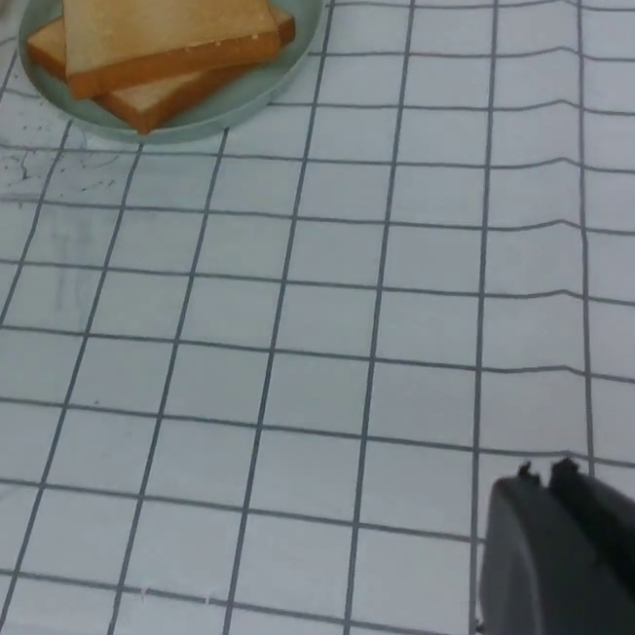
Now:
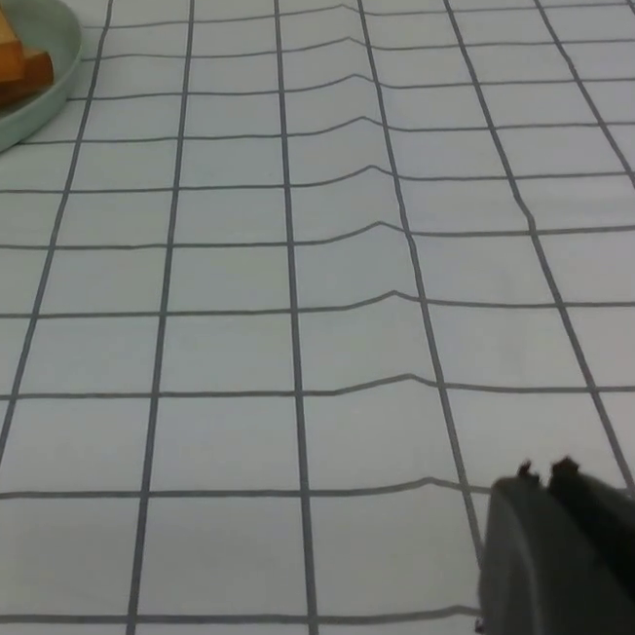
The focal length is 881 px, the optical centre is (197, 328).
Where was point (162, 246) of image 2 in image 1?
[380, 223]
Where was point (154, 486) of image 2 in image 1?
[370, 432]
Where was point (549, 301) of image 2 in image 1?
out of view
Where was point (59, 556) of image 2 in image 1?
[308, 475]
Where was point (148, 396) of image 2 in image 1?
[367, 360]
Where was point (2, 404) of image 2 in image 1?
[264, 356]
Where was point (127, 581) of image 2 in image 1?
[352, 499]
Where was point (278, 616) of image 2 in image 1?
[451, 534]
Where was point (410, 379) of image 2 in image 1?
[565, 369]
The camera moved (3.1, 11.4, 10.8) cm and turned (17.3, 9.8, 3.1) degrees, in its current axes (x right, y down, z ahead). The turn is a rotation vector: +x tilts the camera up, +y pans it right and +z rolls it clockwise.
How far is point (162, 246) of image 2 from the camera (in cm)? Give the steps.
Match in image 1: (380, 223)
Lens distortion: small
With the camera's turn undone = (380, 223) rotated by (-17.3, -9.8, -3.1) degrees = (228, 486)
Parallax in y = 486 - 246 = 240 px
Pixels from centre = 486 - 328 = 158 px
Depth = (focal length * move down - pixels from centre * move ahead) / parallax = (881 * 11.4 - 158 * 10.8) / 240 = (10043.4 - 1706.4) / 240 = 8337 / 240 = 34.7 cm
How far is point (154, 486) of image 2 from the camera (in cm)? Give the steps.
Match in image 1: (370, 432)
Lens distortion: small
With the camera's turn undone = (370, 432) rotated by (-17.3, -9.8, -3.1) degrees = (237, 710)
Parallax in y = 710 - 486 = 224 px
Pixels from centre = 710 - 328 = 382 px
Depth = (focal length * move down - pixels from centre * move ahead) / parallax = (881 * 11.4 - 382 * 10.8) / 224 = (10043.4 - 4125.6) / 224 = 5917.8 / 224 = 26.4 cm
